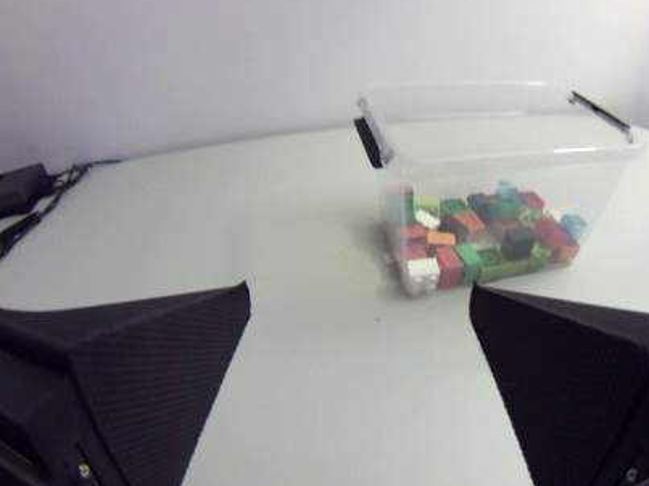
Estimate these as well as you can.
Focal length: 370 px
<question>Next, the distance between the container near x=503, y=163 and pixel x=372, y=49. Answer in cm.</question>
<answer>47.7 cm</answer>
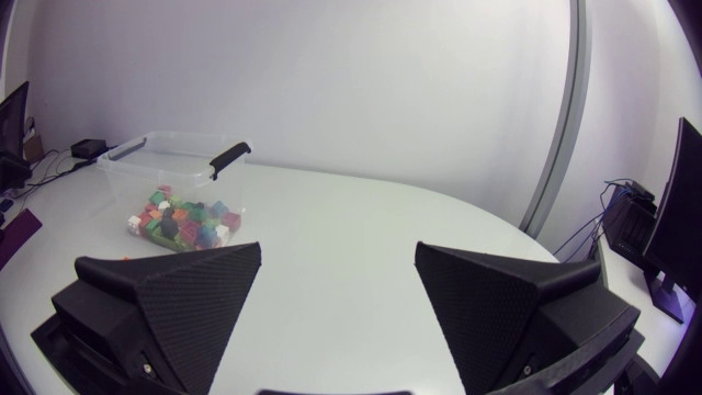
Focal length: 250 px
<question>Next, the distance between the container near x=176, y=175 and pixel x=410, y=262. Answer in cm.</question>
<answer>42.1 cm</answer>
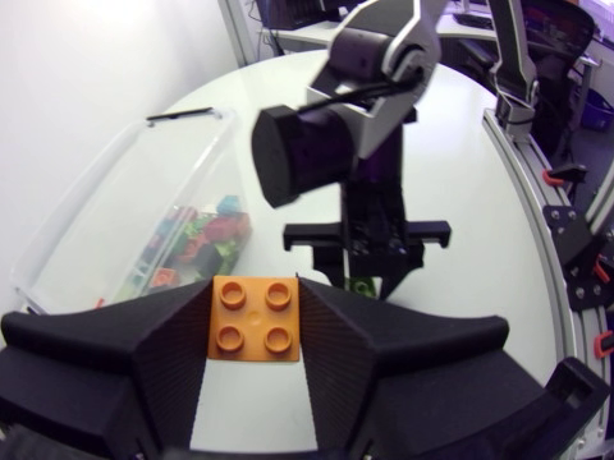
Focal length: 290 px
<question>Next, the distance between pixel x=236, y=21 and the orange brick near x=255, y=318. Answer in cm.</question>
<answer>104.3 cm</answer>
